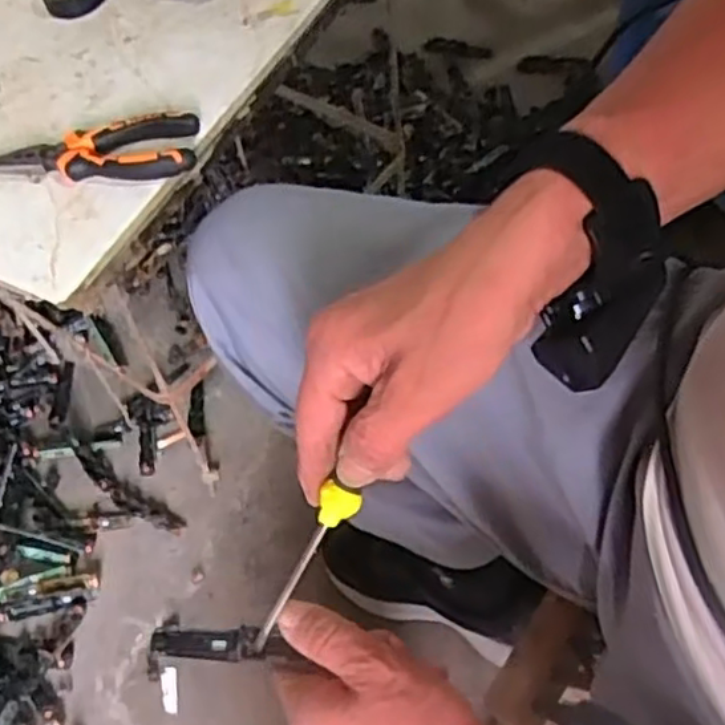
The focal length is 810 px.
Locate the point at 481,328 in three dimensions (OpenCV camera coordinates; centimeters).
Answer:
(4.4, -1.1, 31.7)

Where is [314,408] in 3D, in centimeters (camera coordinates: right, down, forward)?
(-2.2, 2.1, 34.4)

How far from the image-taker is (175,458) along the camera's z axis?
95.1cm

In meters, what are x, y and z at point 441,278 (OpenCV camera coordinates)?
(0.029, -0.031, 0.323)

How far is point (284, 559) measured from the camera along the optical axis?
2.884ft

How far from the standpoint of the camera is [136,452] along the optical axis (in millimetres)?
948

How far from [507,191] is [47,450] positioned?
2.541 feet

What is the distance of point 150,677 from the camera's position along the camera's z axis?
2.606 ft

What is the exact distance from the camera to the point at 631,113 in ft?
1.114

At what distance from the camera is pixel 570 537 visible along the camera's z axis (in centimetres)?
46.8

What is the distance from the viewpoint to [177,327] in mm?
1043

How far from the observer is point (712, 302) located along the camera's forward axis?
17.41 inches

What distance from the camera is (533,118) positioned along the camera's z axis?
1.150 m

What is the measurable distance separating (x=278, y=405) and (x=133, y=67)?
0.287 meters
